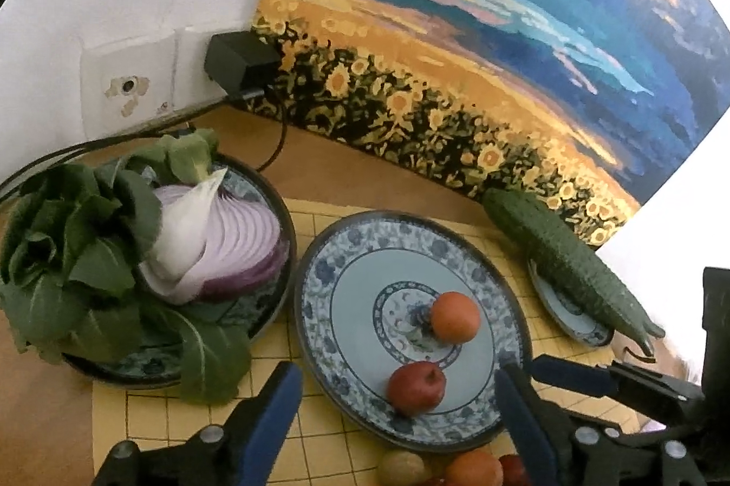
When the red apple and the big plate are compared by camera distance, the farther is the big plate.
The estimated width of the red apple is 1.3 in.
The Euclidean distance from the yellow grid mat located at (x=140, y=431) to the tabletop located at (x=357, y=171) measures 10.8 in.
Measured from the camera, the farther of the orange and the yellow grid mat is the orange.
